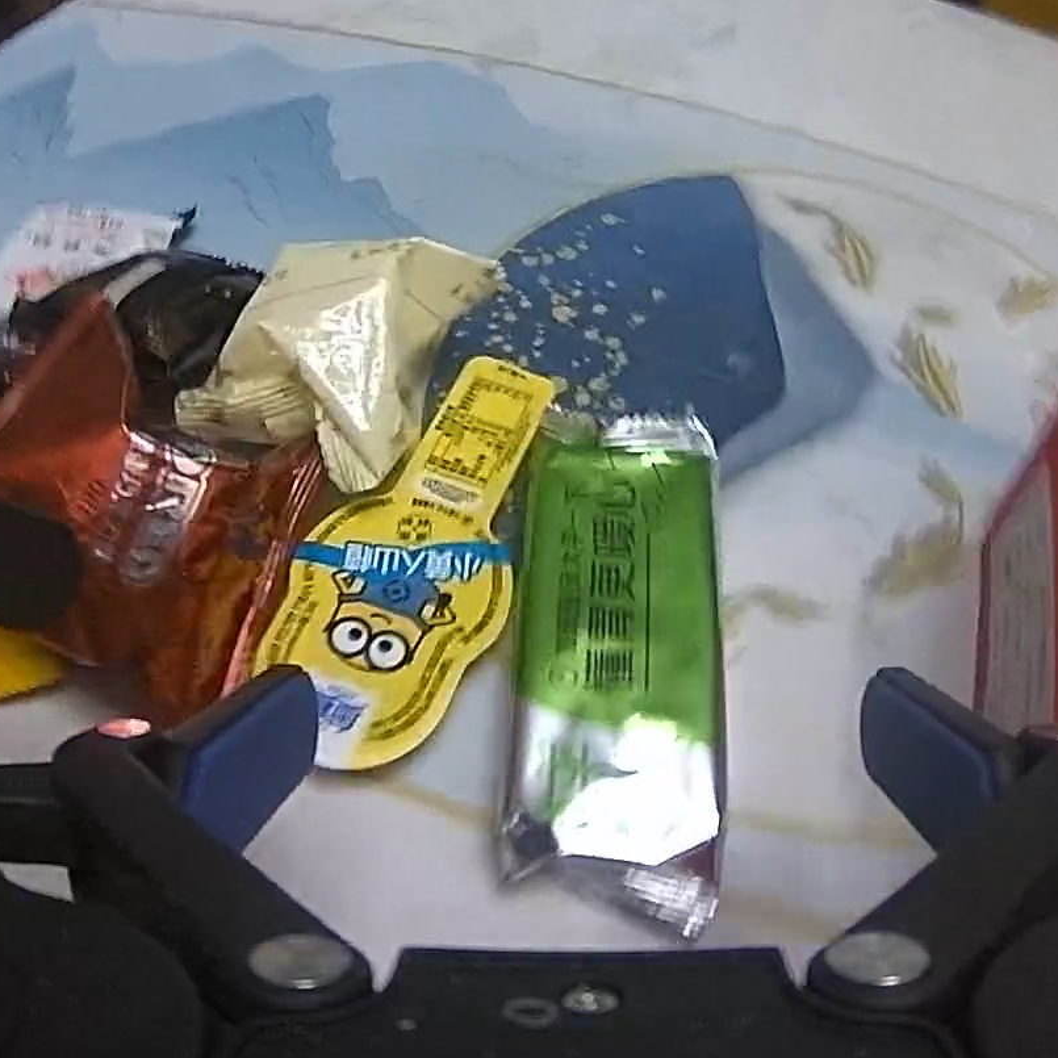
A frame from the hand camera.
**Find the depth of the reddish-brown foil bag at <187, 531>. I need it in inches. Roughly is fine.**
Approximately 8 in.

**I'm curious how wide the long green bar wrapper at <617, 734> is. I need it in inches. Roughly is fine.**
Approximately 2 in.

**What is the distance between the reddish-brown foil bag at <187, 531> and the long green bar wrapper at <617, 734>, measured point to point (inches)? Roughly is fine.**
Approximately 4 in.

